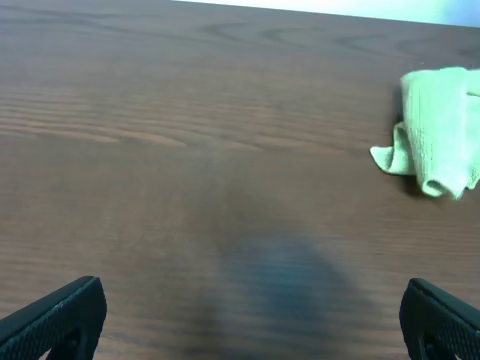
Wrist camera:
Tell me the sideways distance I'd have to cover to line up with the cloth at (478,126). Use centimeters. A rough figure will do.
right by 21 cm
From the fingertips, how far forward (along the gripper axis) is the cloth, in centimeters? A rough figure will do.
22 cm
